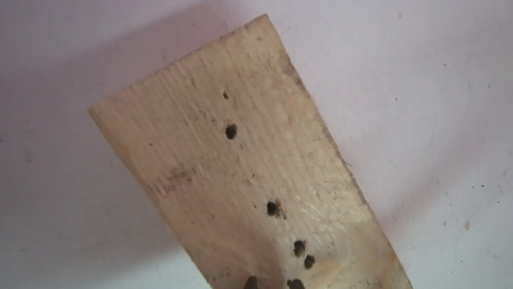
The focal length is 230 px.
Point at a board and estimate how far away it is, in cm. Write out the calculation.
Position in the image: (242, 171)
Opposite edges: (202, 274), (359, 189)
Span in the image = √((359 − 202)² + (274 − 189)²) = 179 px
Real span ≈ 8.1 cm
Depth = focal length × real span / span in the image = 230 × 8.1 / 179 = 10.4 cm
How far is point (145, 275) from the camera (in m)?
0.122
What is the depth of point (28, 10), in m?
0.108
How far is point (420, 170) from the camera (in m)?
0.177
